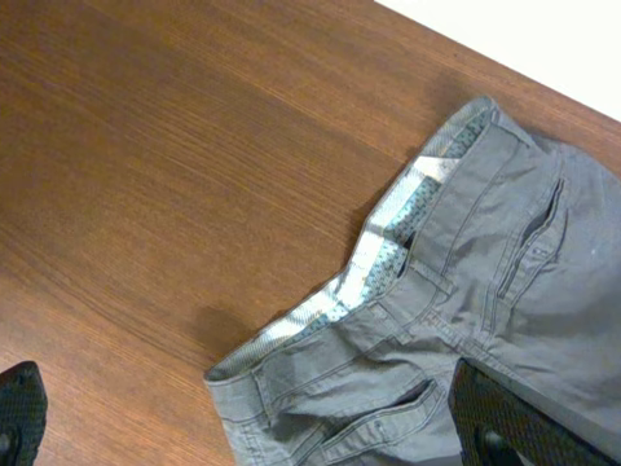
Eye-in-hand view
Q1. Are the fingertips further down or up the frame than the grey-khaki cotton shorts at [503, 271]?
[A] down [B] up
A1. A

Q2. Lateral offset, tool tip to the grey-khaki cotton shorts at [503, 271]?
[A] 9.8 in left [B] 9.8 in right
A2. B

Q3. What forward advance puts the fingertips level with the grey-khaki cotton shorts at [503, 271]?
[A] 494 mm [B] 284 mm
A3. B

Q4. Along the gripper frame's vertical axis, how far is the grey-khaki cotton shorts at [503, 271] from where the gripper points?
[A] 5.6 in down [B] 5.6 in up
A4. A

